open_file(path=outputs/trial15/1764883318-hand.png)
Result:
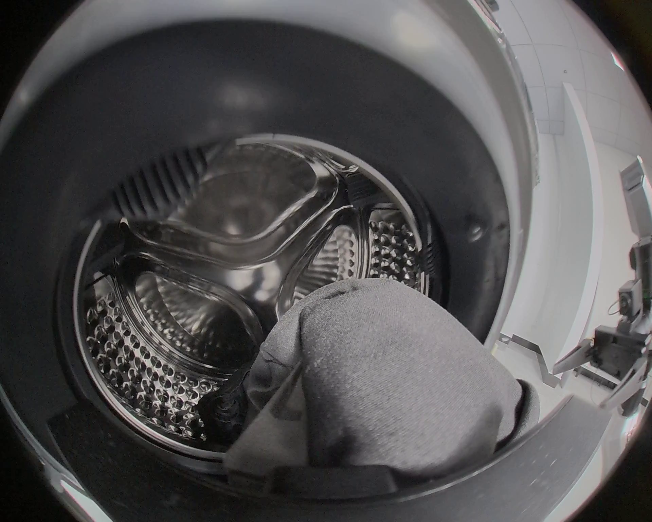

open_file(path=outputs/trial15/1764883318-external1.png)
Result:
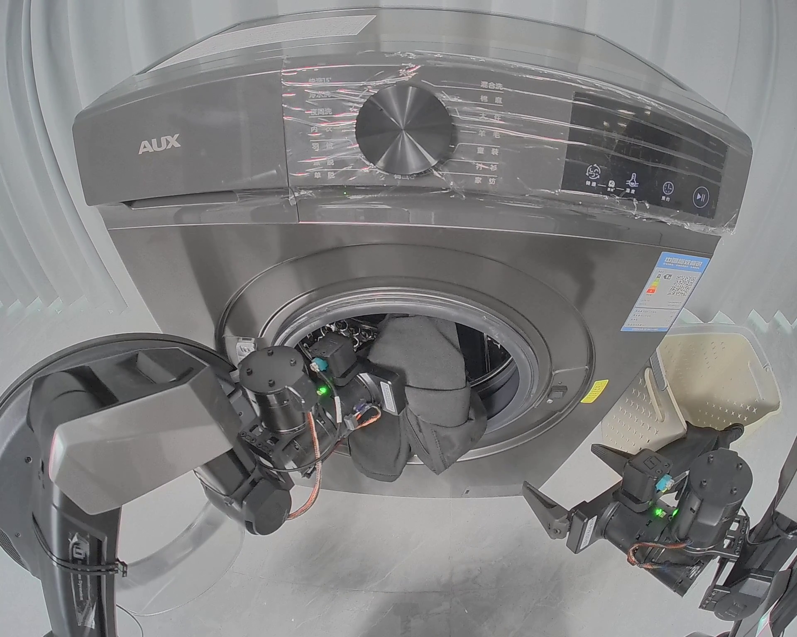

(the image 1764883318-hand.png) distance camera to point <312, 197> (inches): 13
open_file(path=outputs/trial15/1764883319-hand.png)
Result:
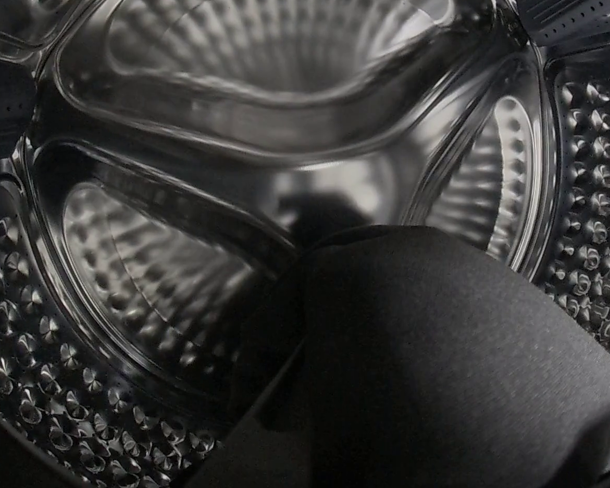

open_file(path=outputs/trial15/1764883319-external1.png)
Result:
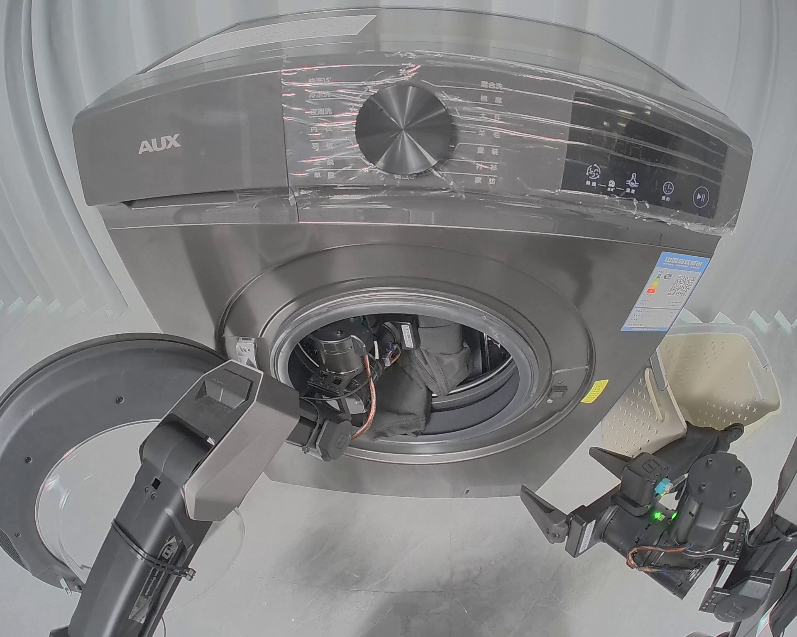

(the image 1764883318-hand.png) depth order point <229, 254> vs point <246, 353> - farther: point <246, 353>
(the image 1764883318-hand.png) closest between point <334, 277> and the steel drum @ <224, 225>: steel drum @ <224, 225>
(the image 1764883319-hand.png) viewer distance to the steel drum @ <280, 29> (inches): 6
